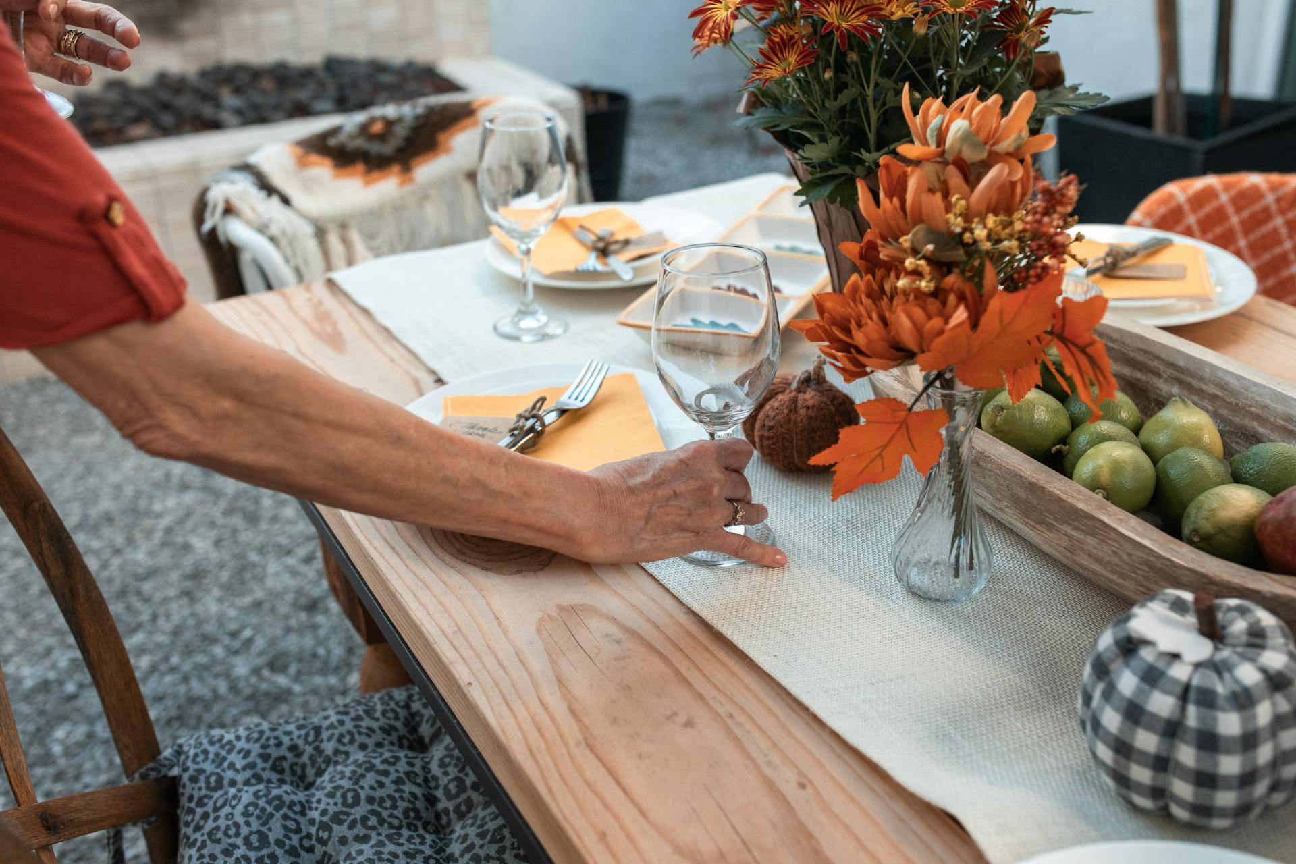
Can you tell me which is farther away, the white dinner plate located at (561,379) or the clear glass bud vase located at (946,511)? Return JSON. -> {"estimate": "white dinner plate"}
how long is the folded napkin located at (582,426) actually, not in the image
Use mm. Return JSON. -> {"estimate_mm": 164}
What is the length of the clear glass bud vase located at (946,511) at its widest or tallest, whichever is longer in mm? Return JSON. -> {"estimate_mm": 137}
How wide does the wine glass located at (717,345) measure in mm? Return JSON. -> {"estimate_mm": 81}
